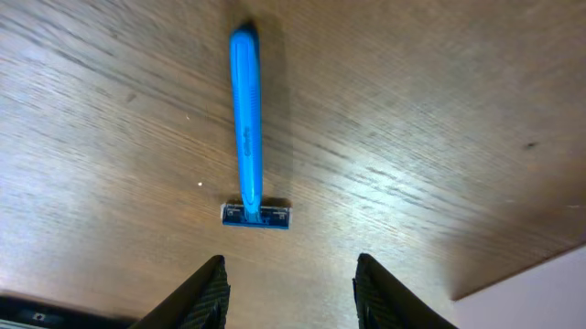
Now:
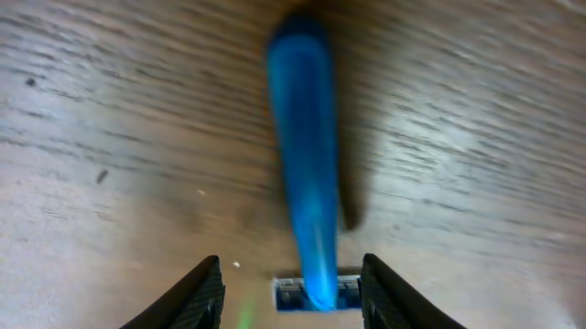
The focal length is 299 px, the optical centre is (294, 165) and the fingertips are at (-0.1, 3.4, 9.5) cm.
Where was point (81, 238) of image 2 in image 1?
[101, 146]
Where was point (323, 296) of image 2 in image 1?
[253, 208]
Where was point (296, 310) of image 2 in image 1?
[235, 223]
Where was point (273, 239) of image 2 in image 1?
[226, 163]
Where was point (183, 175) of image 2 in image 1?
[180, 105]
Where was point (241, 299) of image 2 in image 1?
[199, 213]
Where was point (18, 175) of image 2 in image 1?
[80, 88]
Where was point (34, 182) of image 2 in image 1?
[88, 95]
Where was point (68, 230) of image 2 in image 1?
[94, 137]
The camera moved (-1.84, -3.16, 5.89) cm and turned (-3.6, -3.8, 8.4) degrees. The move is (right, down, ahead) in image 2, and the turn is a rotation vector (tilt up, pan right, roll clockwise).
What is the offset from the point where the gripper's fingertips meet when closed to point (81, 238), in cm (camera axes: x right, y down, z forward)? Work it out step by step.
Same point in image 1: (101, 146)
Lens distortion: small
Corrected for the turn = (101, 146) rotated by (3.6, 3.8, -8.4) degrees = (125, 154)
Parallax in y = 154 - 238 = -84 px
Pixels from centre = 154 - 165 = -11 px
Depth = (focal length · move down - pixels from centre · move ahead) / parallax = (299 · (-3.16) - (-11) · 5.89) / (-84) = (-944.84 - (-64.79)) / (-84) = -880.05 / (-84) = 10.5 cm
Right of the camera = (x - centre x) · depth / focal length = (81 - 294) · 10.5 / 299 = -7.5 cm
Down from the camera = (y - centre y) · depth / focal length = (238 - 165) · 10.5 / 299 = 2.6 cm
Offset = (right, down, depth) - fingertips = (-7.5, 2.6, 10.5) - (-0.1, 3.4, 9.5) = (-7.4, -0.8, 1.0) cm
Between the fingers? no
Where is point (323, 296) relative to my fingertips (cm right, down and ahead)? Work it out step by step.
Same point in image 1: (253, 208)
Lens distortion: small
Corrected for the turn = (253, 208) rotated by (3.6, 3.8, -8.4) degrees = (278, 193)
Parallax in y = 193 - 296 = -103 px
Pixels from centre = 193 - 165 = 28 px
Depth = (focal length · move down - pixels from centre · move ahead) / parallax = (299 · (-3.16) - 28 · 5.89) / (-103) = (-944.84 - 164.92) / (-103) = -1109.76 / (-103) = 10.8 cm
Right of the camera = (x - centre x) · depth / focal length = (323 - 294) · 10.8 / 299 = 1.0 cm
Down from the camera = (y - centre y) · depth / focal length = (296 - 165) · 10.8 / 299 = 4.7 cm
Offset = (right, down, depth) - fingertips = (1.0, 4.7, 10.8) - (-0.1, 3.4, 9.5) = (1.1, 1.3, 1.3) cm
Between the fingers? no
